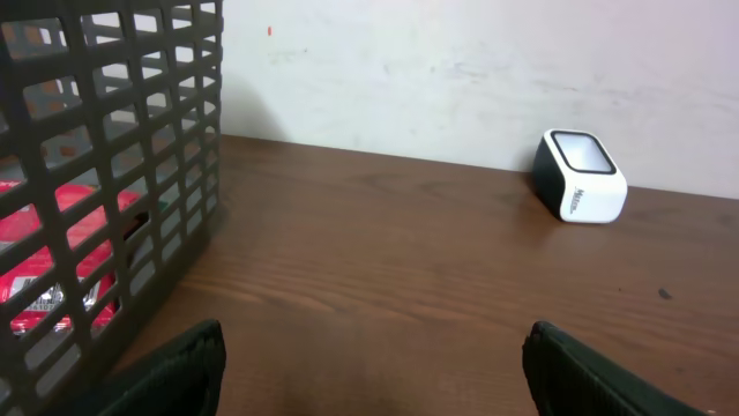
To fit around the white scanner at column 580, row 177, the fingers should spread 12 cm.
